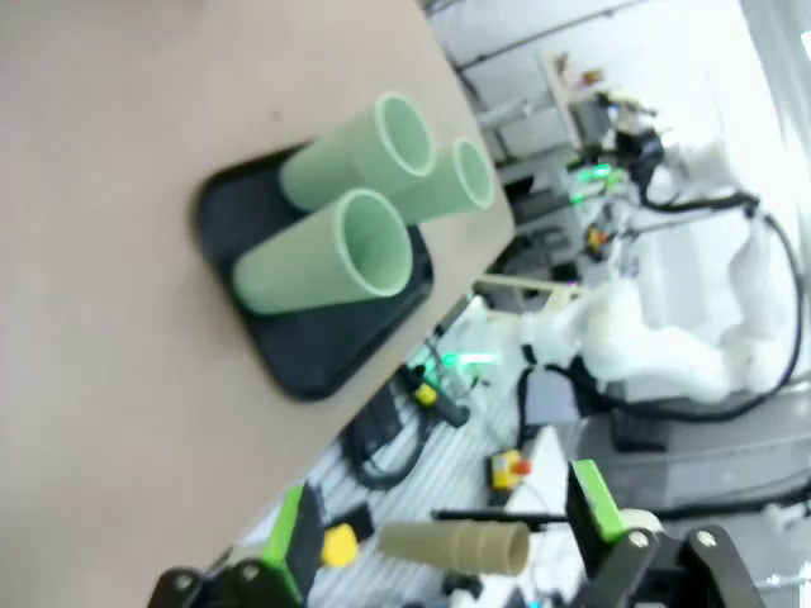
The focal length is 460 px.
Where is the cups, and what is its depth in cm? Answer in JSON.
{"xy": [336, 253], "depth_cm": 33.4}
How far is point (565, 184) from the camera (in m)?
2.16
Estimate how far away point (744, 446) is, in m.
2.64
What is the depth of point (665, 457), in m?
2.93
